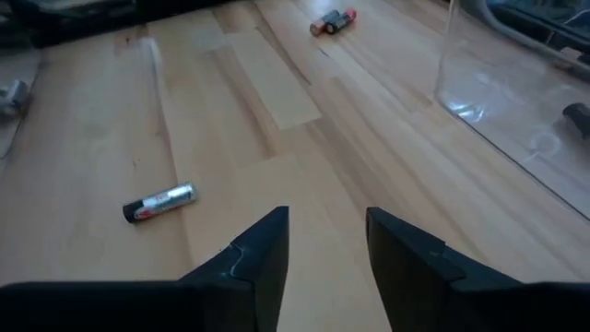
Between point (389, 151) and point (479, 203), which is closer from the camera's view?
point (479, 203)

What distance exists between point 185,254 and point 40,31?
1.349 feet

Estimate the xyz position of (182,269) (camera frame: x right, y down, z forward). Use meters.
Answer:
(-0.072, 0.063, 0.185)

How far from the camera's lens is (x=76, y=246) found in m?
0.201

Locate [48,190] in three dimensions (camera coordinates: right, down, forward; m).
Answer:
(-0.198, 0.018, 0.236)

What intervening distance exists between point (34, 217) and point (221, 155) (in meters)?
0.143

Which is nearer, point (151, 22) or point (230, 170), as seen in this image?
point (230, 170)

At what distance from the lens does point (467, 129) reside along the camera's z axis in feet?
0.801

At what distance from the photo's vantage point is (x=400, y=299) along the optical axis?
0.253 ft

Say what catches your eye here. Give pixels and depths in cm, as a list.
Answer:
- silvery-grey cylindrical battery (160,203): 20.6 cm

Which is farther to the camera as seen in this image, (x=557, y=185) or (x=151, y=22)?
(x=151, y=22)

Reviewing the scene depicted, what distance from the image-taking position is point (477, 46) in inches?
12.73

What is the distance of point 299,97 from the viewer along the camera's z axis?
0.290 m

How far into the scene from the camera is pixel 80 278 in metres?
0.186

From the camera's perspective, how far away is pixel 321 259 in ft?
0.599

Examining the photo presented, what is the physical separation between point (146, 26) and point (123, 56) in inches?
3.22

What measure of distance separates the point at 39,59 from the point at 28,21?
52 millimetres

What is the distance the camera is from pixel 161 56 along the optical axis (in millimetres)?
363
